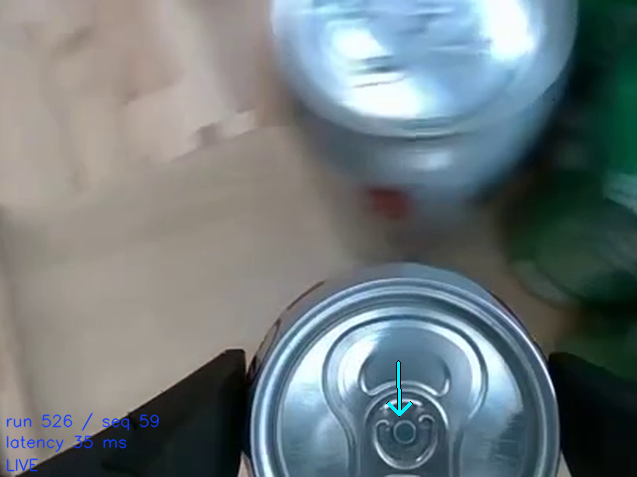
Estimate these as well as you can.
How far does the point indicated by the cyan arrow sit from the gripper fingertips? 2.1cm.
